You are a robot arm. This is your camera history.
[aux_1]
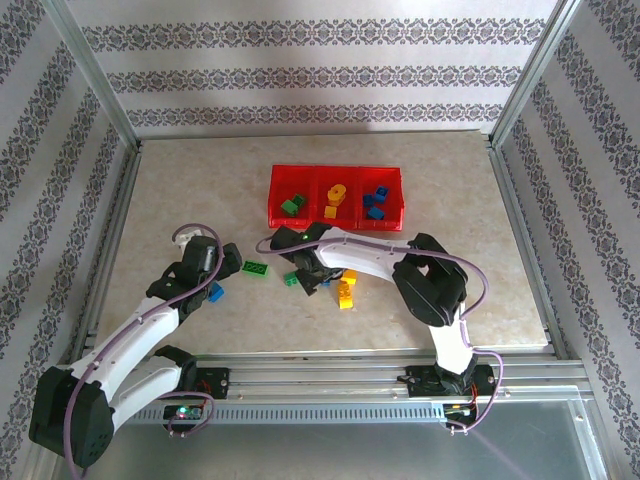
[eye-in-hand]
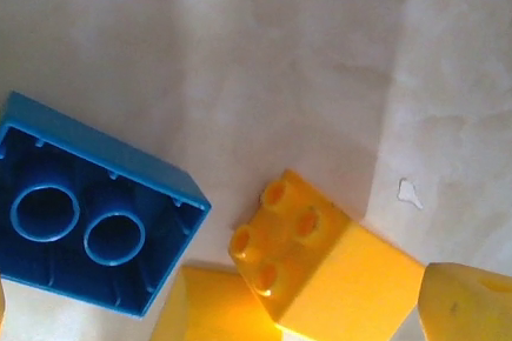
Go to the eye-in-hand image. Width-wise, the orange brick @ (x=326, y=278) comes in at 30 millimetres.
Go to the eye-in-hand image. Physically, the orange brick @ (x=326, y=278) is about 48 millimetres in length.
